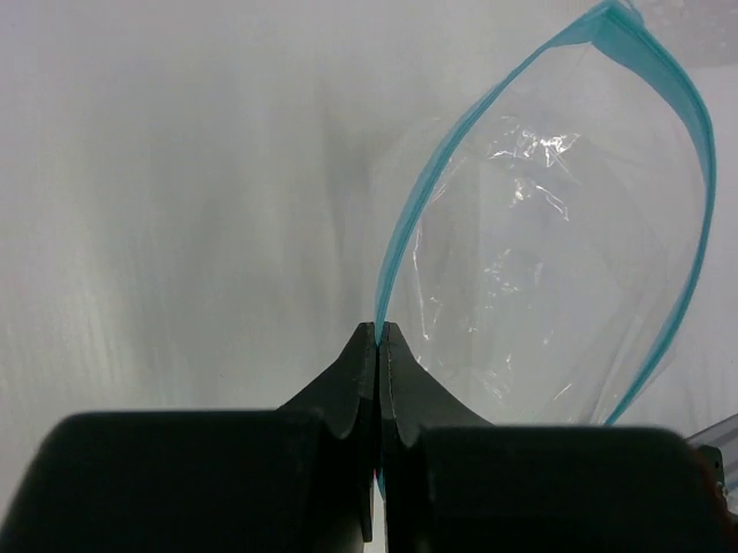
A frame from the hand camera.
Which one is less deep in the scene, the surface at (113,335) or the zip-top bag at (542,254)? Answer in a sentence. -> In this photo, of the surface at (113,335) and the zip-top bag at (542,254), the one closer to the camera is the surface at (113,335).
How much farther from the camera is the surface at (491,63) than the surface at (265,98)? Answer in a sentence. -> From the viewpoint, the surface at (491,63) is farther than the surface at (265,98) by approximately 6.5cm.
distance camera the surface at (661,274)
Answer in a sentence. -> From the viewpoint of this photo, the surface at (661,274) is 36.2cm away.
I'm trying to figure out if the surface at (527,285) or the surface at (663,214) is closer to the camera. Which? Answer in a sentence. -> Of the two, the surface at (527,285) and the surface at (663,214), the one nearest the camera is the surface at (527,285).
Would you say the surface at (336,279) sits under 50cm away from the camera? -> Yes
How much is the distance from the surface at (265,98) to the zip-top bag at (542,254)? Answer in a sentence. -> In the real scene, the surface at (265,98) and the zip-top bag at (542,254) are separated by 19.4cm, point to point.
